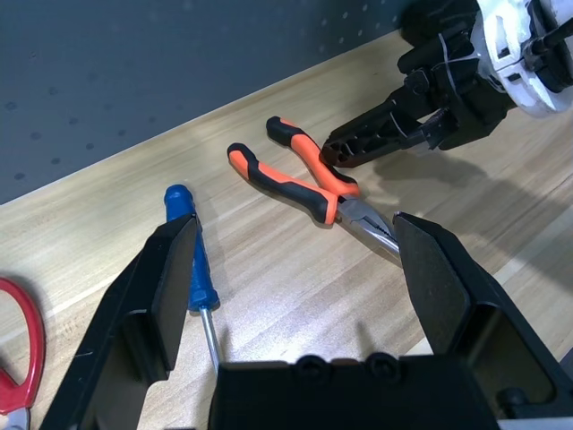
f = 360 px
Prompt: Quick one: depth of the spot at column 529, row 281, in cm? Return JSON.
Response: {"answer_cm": 24.5}

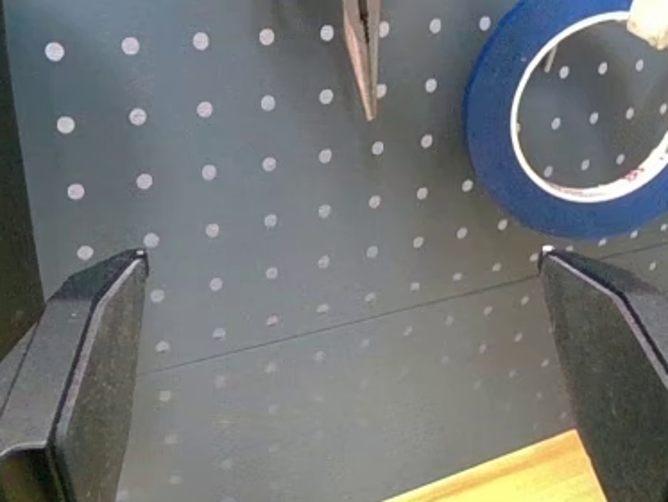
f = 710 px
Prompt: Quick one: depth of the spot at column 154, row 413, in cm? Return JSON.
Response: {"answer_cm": 29.1}

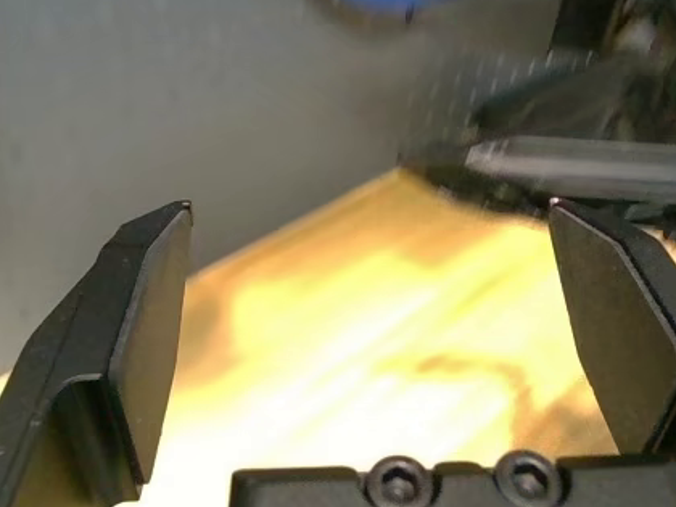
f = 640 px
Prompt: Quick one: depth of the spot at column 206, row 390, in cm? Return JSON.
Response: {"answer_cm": 35.1}

